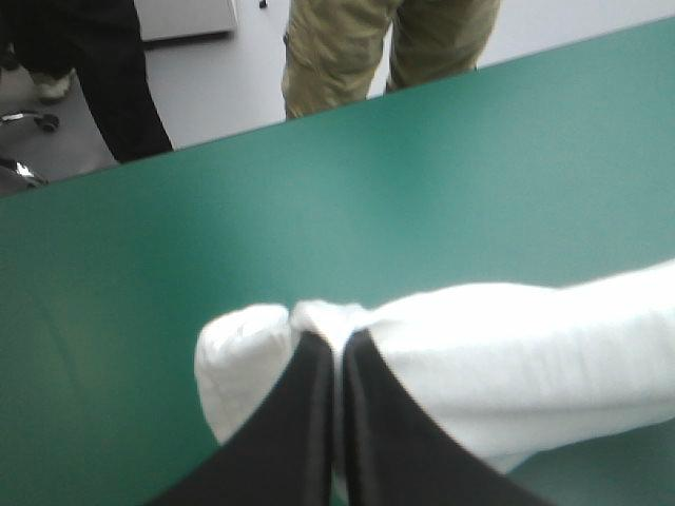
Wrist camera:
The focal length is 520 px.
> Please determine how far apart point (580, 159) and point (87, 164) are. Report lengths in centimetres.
About 150.0 centimetres
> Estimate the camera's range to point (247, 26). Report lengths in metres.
About 2.072 metres
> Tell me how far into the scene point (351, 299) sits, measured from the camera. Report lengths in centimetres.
About 49.9 centimetres
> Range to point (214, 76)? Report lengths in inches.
About 75.8 inches
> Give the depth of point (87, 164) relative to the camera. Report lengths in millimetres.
About 1648 millimetres
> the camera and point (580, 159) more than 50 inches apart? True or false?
False
